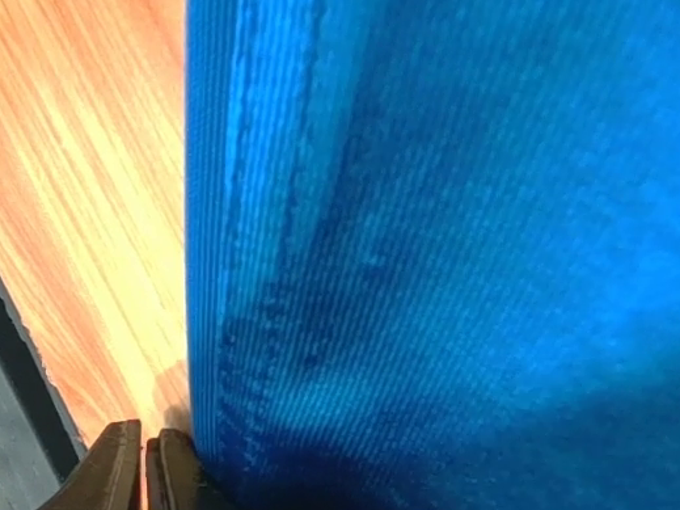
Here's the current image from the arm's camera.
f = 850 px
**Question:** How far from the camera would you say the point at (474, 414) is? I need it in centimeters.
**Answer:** I'd say 9.0 cm.

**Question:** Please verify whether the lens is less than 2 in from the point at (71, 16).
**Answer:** no

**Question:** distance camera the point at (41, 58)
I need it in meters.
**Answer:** 0.132 m or so.

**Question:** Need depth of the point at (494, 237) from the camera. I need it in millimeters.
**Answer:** The depth is 80 mm.

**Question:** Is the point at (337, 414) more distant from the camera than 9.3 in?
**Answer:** no

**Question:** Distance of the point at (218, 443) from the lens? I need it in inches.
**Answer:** I'd estimate 4.9 in.

